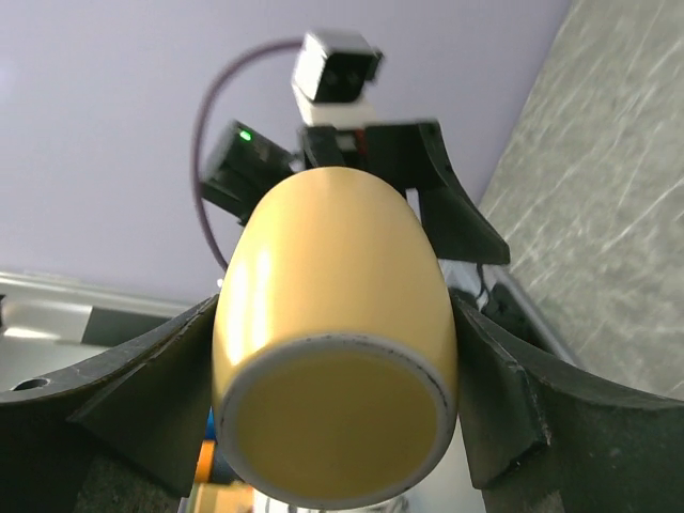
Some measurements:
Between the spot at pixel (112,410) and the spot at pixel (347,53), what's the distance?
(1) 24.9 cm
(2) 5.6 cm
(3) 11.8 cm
(1)
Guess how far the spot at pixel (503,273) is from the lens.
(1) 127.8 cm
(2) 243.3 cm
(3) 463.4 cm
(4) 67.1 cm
(4)
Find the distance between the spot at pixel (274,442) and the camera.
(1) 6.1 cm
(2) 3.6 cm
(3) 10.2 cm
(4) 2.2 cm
(3)
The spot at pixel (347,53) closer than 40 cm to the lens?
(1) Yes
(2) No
(1)
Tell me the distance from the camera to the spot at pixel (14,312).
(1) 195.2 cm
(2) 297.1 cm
(2)
